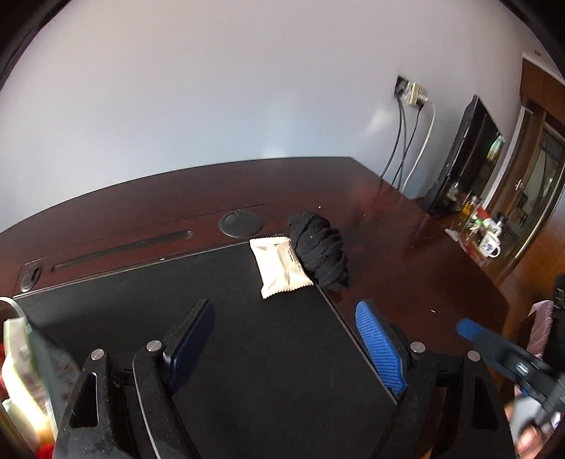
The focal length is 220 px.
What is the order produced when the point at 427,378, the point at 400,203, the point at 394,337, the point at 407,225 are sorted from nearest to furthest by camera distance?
the point at 427,378 → the point at 394,337 → the point at 407,225 → the point at 400,203

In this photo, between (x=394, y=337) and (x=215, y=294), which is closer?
(x=394, y=337)

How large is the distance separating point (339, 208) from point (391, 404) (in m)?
0.30

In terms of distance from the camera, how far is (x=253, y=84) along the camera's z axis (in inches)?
13.71

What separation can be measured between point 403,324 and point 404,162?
73.5cm

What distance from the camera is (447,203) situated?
2.827 feet

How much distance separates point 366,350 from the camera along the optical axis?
0.18m

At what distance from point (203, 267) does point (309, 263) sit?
0.393 feet

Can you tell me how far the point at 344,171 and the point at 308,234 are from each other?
350 mm

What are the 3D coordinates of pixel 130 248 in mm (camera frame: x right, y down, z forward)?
(-205, 8, 235)

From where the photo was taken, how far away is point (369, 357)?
0.18 metres

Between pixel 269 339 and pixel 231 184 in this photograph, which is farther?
pixel 231 184

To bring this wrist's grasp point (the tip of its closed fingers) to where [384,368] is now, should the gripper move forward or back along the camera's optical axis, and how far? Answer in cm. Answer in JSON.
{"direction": "back", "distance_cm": 6.1}

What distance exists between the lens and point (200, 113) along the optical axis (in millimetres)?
347

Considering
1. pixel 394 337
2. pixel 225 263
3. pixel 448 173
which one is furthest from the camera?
pixel 448 173

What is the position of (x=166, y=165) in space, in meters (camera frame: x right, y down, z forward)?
(-0.247, -0.160, 0.385)

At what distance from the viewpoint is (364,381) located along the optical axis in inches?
6.26

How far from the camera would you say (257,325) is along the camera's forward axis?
193 millimetres

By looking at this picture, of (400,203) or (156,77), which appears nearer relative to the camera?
(156,77)

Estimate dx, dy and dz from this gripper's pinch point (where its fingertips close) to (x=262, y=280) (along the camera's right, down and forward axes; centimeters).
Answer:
(-2.4, 0.7, 10.2)

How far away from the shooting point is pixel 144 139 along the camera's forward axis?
1.066 ft

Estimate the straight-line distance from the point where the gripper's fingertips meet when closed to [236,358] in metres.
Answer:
0.09

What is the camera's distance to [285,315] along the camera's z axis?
0.673 ft

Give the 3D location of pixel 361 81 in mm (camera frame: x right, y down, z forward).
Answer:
(200, -418, 421)

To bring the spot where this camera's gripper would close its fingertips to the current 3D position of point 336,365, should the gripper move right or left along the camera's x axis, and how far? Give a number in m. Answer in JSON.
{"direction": "right", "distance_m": 0.048}

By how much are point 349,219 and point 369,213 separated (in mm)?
57

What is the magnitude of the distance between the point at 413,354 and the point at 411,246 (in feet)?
0.99
